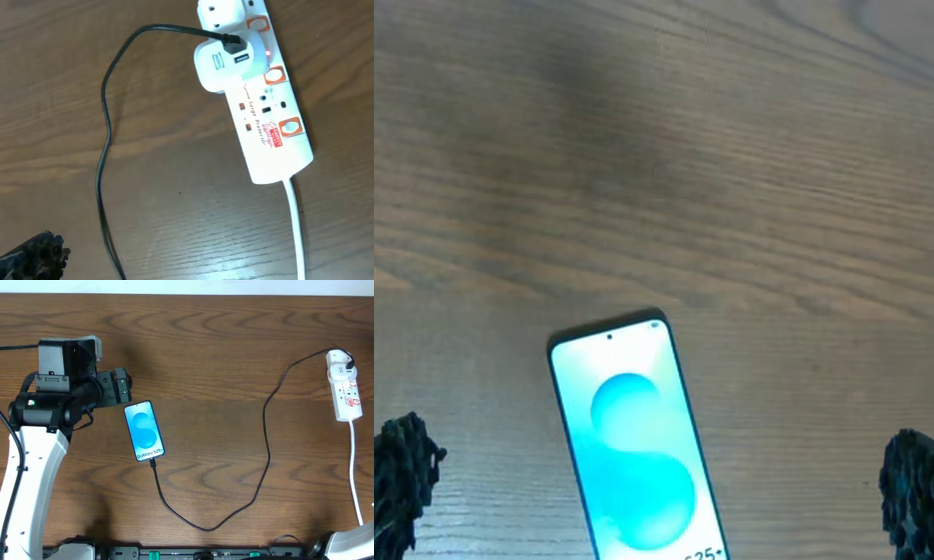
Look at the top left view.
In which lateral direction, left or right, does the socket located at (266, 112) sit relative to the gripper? Right.
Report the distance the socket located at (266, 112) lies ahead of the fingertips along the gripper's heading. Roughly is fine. 23 centimetres.
